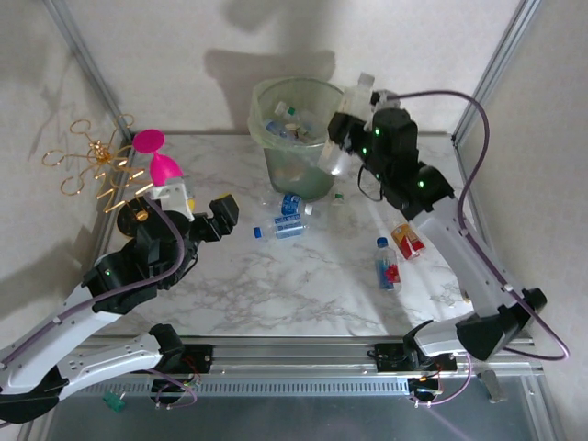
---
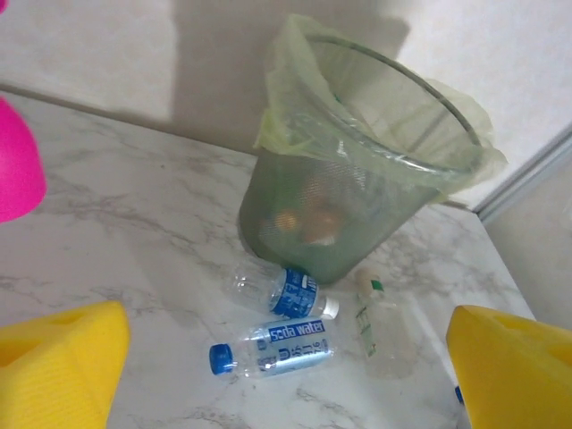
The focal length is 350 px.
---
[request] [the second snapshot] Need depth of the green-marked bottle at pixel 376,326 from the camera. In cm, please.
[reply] 48.7
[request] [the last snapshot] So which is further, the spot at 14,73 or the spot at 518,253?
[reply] spot at 518,253
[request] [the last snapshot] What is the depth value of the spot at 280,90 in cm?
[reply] 35.6
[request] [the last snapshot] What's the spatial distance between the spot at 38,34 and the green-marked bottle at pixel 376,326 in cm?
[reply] 66.0
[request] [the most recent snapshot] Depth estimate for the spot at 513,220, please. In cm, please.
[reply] 87.7
